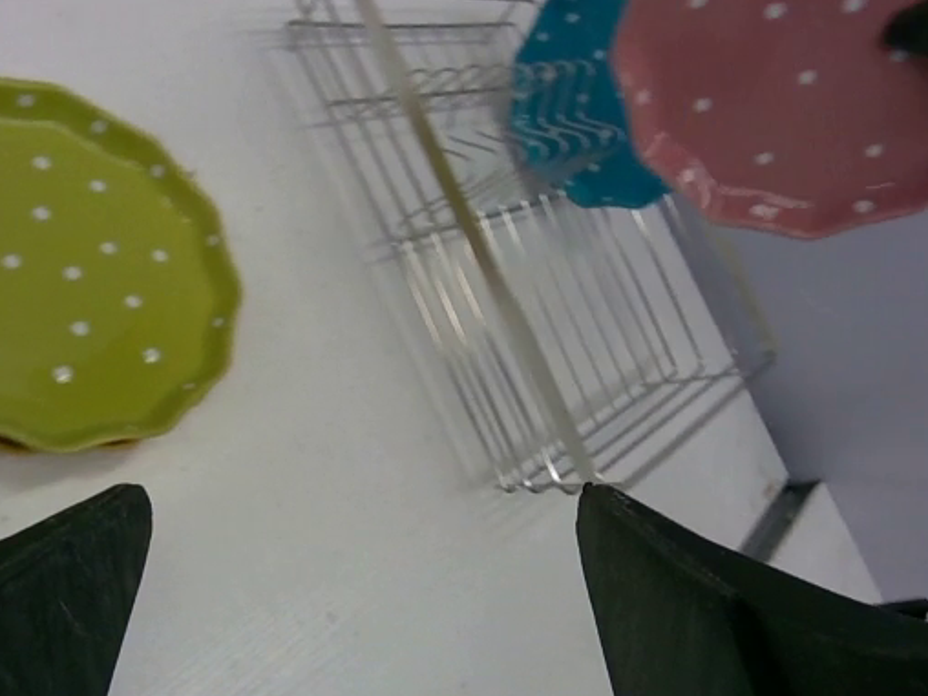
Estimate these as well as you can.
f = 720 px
The straight-line distance between the gripper tips and the lime green plate at column 24, row 265 is 26.8 centimetres.
In the photo, the pink plate at column 771, row 103 is found to the right of the gripper.
Along where the gripper points, the separation between its tips and the pink plate at column 771, row 103 is 23.6 centimetres.
